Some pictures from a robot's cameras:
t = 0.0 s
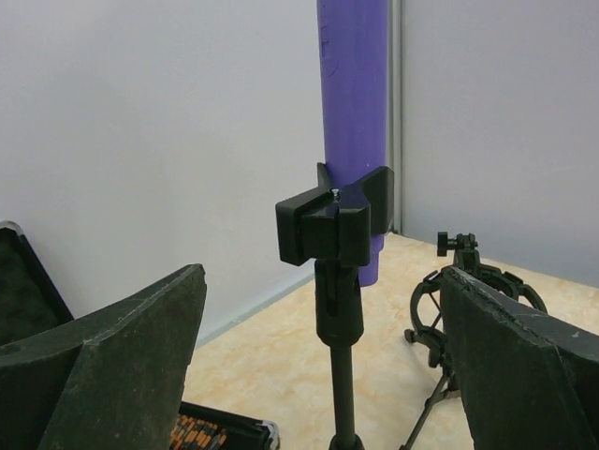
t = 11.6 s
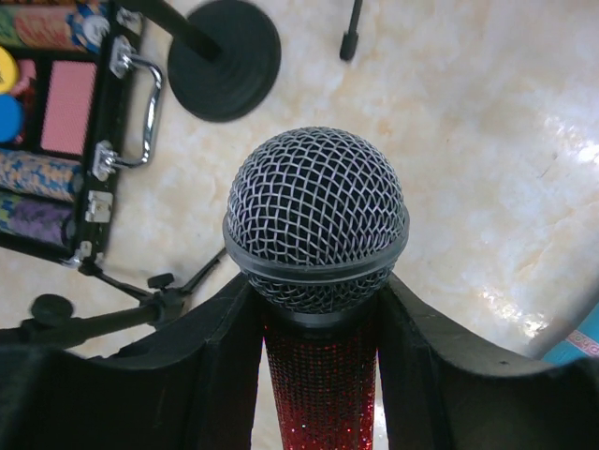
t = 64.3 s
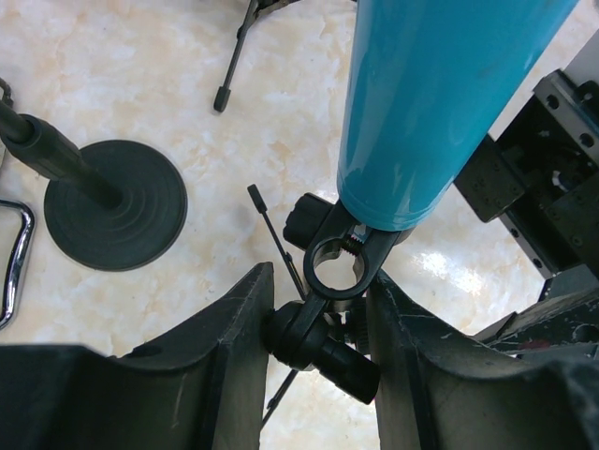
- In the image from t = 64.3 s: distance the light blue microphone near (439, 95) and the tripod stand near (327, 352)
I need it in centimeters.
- Approx. 7.3 cm.
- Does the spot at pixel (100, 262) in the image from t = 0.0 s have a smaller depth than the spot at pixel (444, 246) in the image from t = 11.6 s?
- No.
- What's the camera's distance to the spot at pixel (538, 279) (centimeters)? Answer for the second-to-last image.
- Approx. 27.5 cm.
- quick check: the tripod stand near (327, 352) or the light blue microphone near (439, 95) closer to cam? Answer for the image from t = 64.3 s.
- The light blue microphone.
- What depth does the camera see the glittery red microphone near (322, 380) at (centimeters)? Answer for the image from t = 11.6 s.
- Approx. 12.6 cm.
